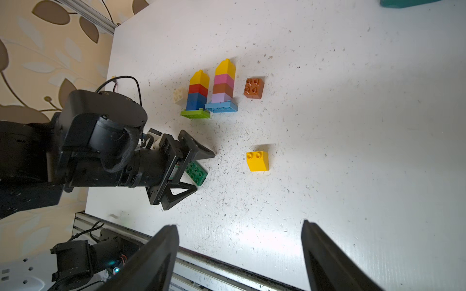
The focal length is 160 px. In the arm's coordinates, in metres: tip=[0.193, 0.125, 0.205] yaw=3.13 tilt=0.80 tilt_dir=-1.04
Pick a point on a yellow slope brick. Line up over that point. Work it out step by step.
Yellow slope brick: pixel (258, 161)
Spot straight below the gripper: (294, 198)
Offset right in the picture ≈ -0.051 m
Offset up in the picture ≈ 0.055 m
Picture right, in the arm's axes = (cos(yaw), sin(yaw)) = (cos(3.13), sin(3.13)) = (-1.000, 0.012)
Picture up, in the arm's axes = (-sin(yaw), cos(yaw)) = (-0.012, -1.000)
Move = offset right × picture right + offset up × picture up = -0.051 × (-1.000, 0.012) + 0.055 × (-0.012, -1.000) = (0.050, -0.056) m
New position = tip + move = (0.193, 0.125) + (0.050, -0.056) = (0.243, 0.069) m
Length of the move = √(0.050² + (-0.056)²) = 0.075 m
Lined up already (within 0.02 m)? 0.075 ≥ 0.02, so no
